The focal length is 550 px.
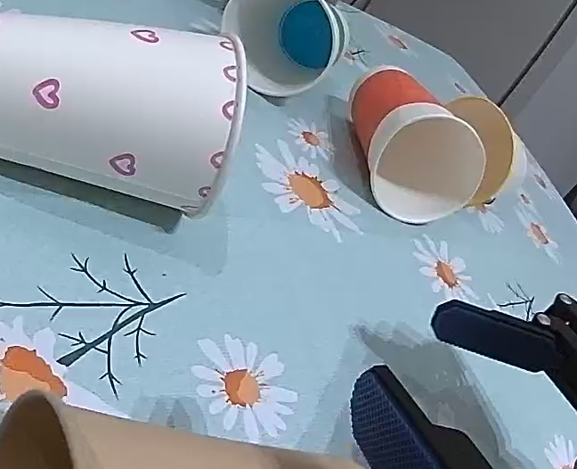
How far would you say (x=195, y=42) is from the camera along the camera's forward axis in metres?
0.182

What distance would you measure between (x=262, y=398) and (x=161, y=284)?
0.055 metres

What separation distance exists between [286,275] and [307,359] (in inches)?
1.60

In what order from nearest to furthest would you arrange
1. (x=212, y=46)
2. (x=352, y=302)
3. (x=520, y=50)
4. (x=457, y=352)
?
(x=212, y=46), (x=352, y=302), (x=457, y=352), (x=520, y=50)

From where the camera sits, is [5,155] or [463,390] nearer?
[5,155]

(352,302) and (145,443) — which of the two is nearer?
(145,443)

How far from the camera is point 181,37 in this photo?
0.183 metres

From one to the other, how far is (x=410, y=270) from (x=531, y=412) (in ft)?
0.378

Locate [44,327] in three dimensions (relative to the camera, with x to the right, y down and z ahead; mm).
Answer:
(-74, 30, 156)

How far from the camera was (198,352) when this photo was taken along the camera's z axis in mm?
186

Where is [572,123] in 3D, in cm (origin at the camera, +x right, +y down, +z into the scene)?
(60.9, -21.4, 102.4)

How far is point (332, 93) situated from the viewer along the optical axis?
1.319 feet

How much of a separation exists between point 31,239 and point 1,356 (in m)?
0.047

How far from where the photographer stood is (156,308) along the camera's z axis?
0.188m

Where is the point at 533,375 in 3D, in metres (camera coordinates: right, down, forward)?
(0.163, 0.087, 0.321)

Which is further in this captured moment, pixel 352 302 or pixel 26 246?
pixel 352 302

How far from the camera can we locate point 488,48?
0.994 meters

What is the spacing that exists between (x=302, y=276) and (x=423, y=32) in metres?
1.030

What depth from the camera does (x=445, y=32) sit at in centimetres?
107.6

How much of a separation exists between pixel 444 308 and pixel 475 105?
0.712 ft

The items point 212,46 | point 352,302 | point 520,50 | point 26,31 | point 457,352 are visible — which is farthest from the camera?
point 520,50

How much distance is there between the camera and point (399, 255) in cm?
30.6

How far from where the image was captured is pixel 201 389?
0.177 meters
